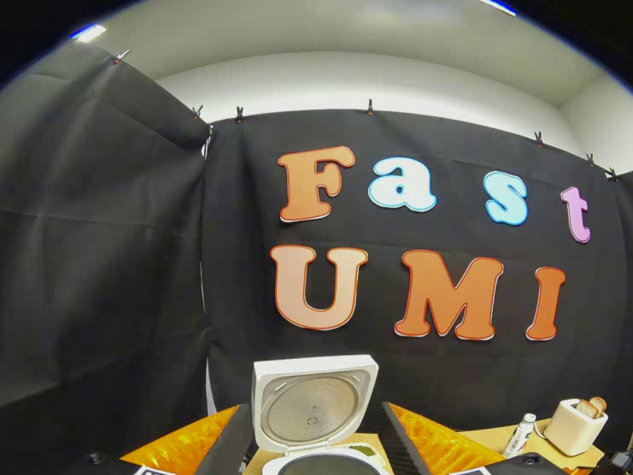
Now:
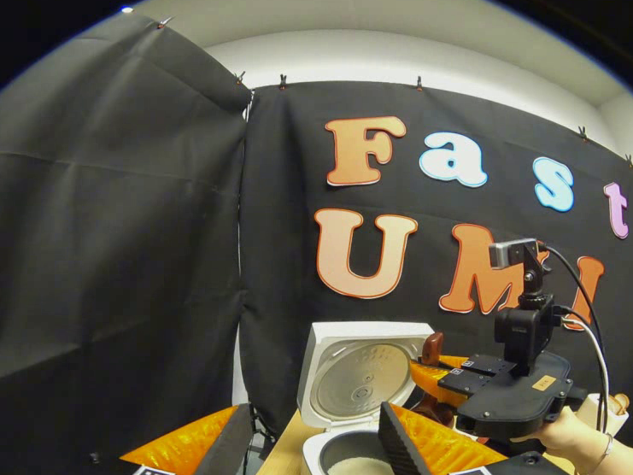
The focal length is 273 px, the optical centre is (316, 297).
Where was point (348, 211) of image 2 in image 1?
[301, 247]
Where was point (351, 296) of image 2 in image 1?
[310, 329]
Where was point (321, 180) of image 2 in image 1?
[275, 217]
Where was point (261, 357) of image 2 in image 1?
[231, 387]
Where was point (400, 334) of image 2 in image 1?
[338, 368]
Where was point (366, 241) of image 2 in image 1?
[320, 275]
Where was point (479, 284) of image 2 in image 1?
[433, 308]
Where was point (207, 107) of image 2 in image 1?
[165, 147]
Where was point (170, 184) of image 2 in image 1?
[131, 230]
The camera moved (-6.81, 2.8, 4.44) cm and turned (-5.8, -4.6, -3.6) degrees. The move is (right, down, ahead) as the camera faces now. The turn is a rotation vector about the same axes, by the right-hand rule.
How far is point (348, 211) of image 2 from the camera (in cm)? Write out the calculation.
In image 1: (301, 247)
Lens distortion: too large to triangulate
Depth by eye ≈ 84.3 cm
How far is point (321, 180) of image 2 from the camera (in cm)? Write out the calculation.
In image 1: (275, 217)
Lens distortion: too large to triangulate
Depth by eye ≈ 84.7 cm
